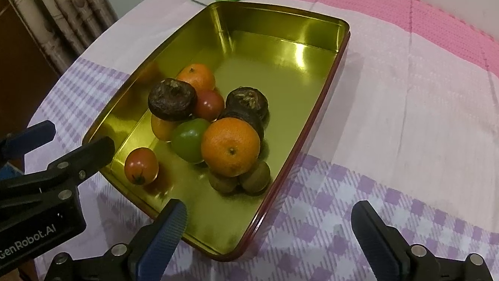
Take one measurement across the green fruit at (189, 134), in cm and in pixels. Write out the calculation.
Real size ≈ 3.3 cm
Edges: (184, 160), (192, 120)
Apparent size = √((192 - 184)² + (160 - 120)²) = 41 px
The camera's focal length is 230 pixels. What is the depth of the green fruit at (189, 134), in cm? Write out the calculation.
Distance = focal length · real size / apparent size = 230 · 3.3 / 41 = 18.5 cm
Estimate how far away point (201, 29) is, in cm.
25.7
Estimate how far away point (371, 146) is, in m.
0.187
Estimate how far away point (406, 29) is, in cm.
26.9
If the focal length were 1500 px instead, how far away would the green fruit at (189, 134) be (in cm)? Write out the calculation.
Distance = focal length · real size / apparent size = 1500 · 3.3 / 41 = 120.7 cm
